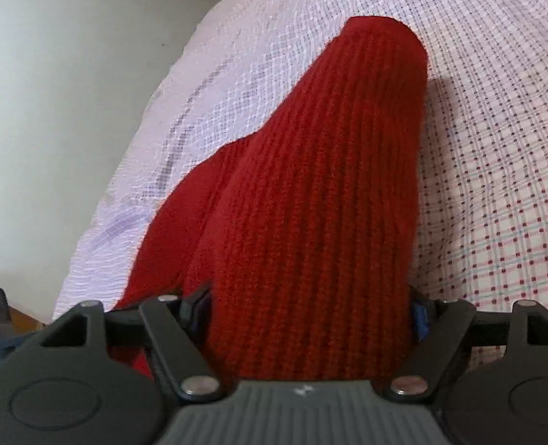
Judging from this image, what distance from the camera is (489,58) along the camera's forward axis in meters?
0.189

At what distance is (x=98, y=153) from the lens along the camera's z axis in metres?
1.833

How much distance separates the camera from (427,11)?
0.261m

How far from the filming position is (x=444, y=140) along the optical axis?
0.623 feet

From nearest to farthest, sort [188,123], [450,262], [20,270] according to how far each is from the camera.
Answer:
[450,262] → [188,123] → [20,270]

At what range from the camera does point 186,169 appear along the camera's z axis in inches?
19.64

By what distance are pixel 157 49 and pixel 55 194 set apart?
130.5cm

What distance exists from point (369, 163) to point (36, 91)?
2127mm

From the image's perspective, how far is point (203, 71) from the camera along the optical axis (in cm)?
75.4

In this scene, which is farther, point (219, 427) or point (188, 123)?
point (188, 123)

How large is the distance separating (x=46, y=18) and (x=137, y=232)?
81.86 inches

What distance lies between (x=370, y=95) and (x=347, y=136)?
29 mm

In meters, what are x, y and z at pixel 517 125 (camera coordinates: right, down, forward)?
(0.131, -0.052, 0.155)

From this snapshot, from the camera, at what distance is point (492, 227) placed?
14.5 cm

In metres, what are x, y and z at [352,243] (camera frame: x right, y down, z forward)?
(0.022, 0.006, 0.099)

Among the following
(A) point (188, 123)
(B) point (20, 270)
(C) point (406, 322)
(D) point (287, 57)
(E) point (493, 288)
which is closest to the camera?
(C) point (406, 322)

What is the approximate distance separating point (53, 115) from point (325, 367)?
6.894 ft

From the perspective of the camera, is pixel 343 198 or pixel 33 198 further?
pixel 33 198

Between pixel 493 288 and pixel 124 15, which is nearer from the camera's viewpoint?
pixel 493 288

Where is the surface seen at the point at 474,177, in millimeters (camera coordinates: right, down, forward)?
(104, -23, 164)

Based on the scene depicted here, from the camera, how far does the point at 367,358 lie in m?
0.085

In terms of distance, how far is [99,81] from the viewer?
74.67 inches

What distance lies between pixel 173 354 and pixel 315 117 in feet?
0.304
